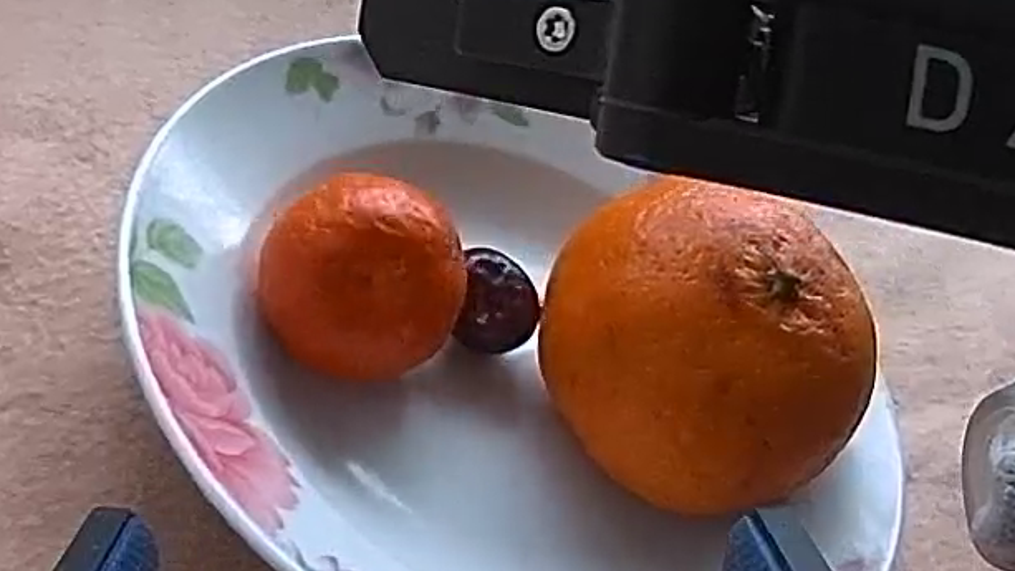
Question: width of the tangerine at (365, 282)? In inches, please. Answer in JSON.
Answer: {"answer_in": 1.6}

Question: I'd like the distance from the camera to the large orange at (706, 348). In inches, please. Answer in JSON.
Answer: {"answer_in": 7.3}

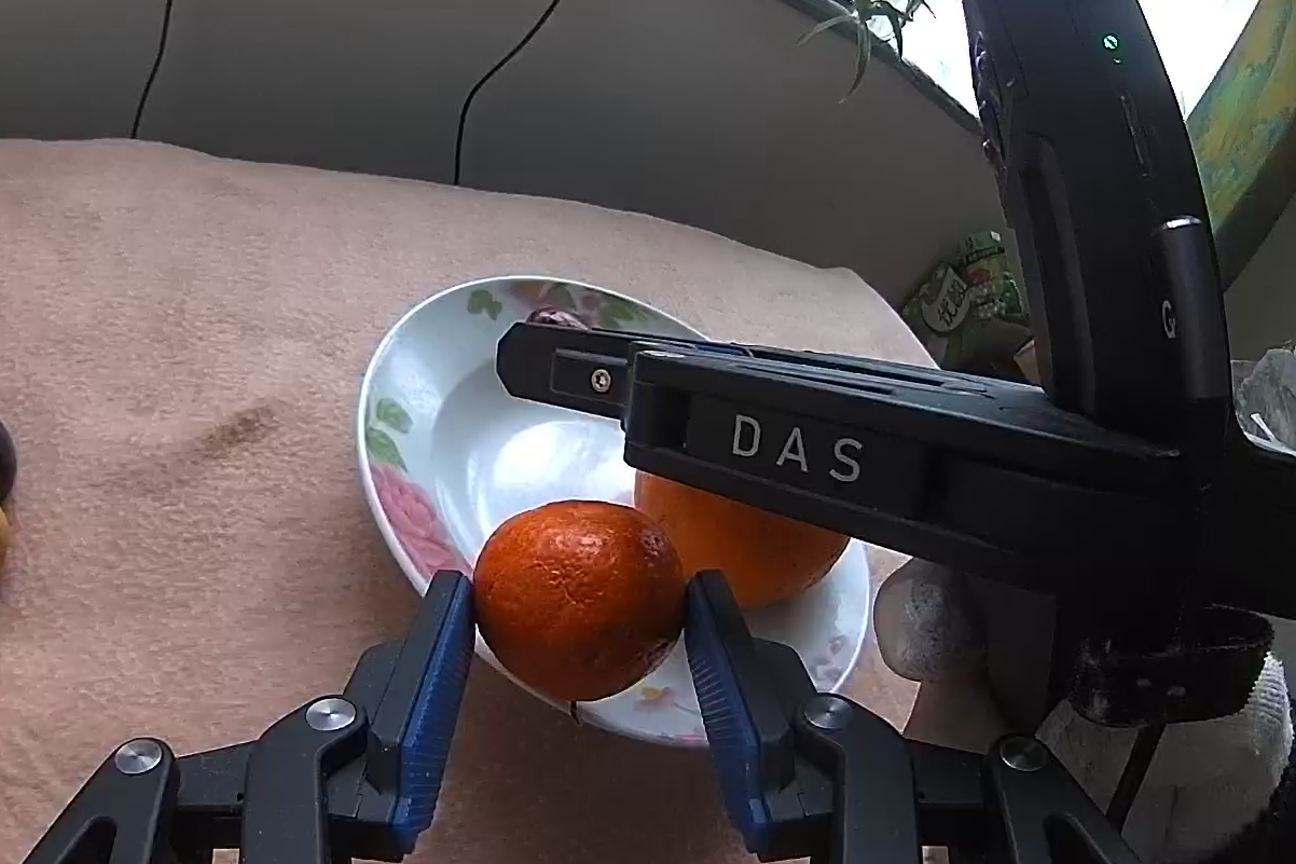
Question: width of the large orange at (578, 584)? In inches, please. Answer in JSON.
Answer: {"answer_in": 1.5}

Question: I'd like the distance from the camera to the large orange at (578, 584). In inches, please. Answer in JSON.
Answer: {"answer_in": 4.2}

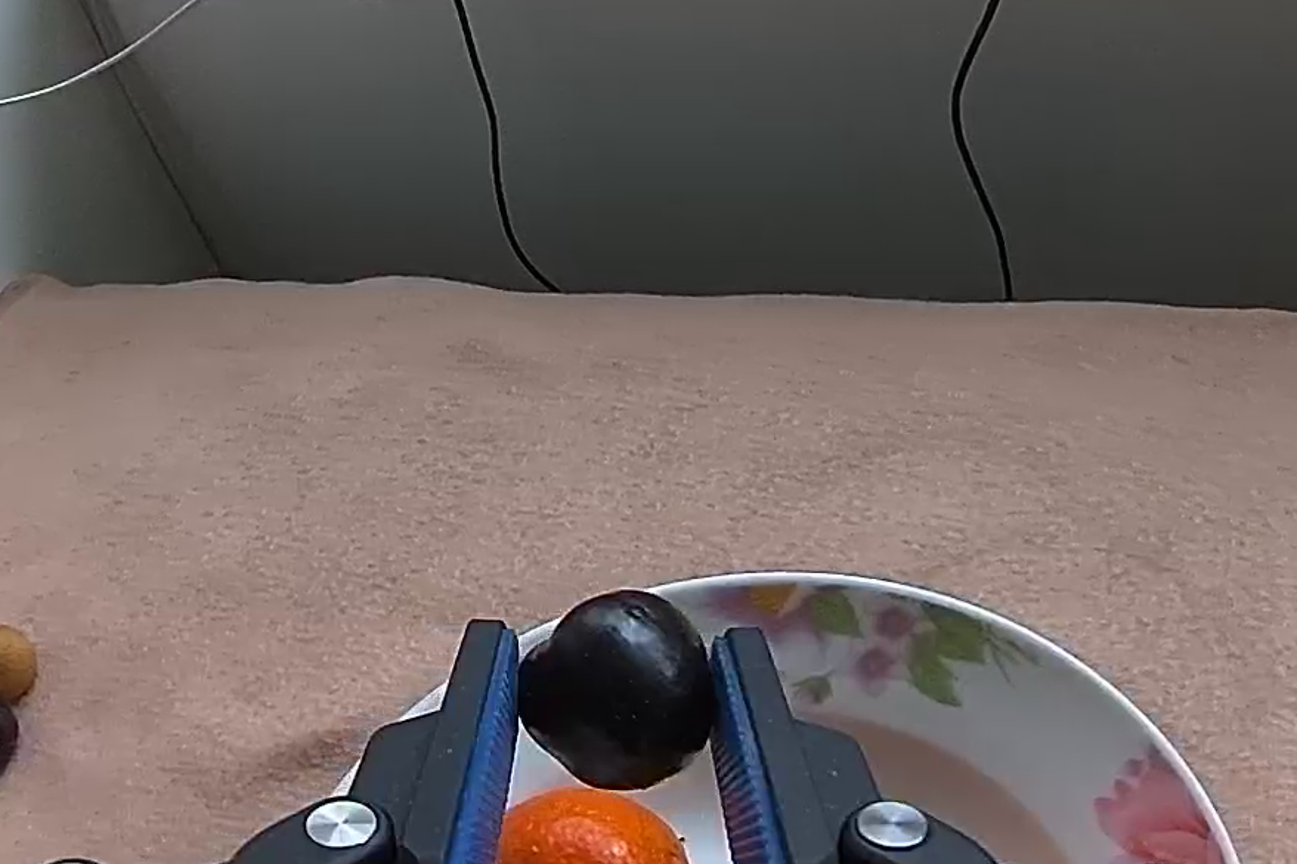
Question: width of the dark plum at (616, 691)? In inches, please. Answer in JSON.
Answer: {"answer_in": 1.0}

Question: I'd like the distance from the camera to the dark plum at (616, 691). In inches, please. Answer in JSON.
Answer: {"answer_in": 4.3}

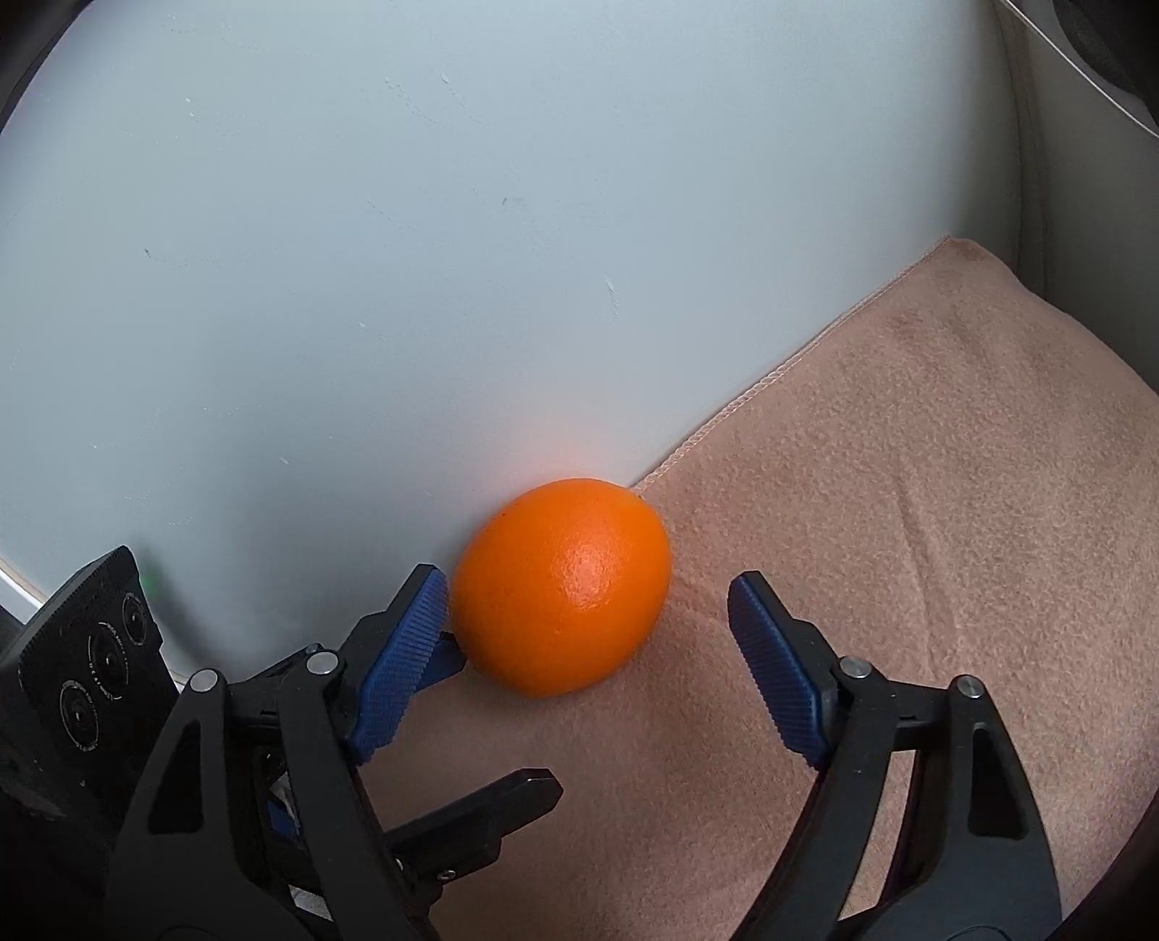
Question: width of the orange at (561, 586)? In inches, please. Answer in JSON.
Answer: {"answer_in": 2.4}

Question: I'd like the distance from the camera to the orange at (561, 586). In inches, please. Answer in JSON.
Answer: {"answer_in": 4.5}

